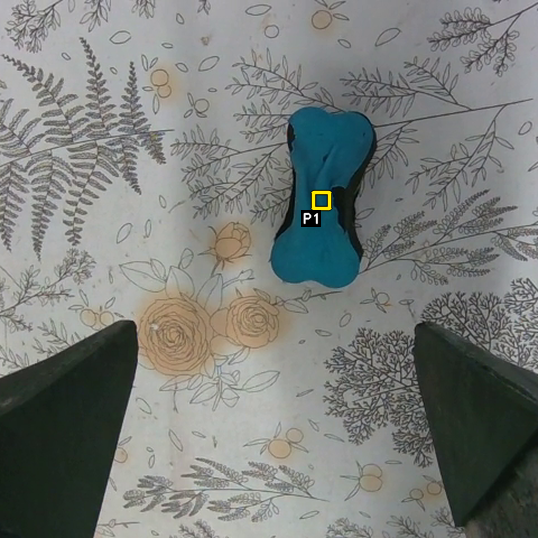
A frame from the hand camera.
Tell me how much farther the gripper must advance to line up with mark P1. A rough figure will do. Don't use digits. Three inches.
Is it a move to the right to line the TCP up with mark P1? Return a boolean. True
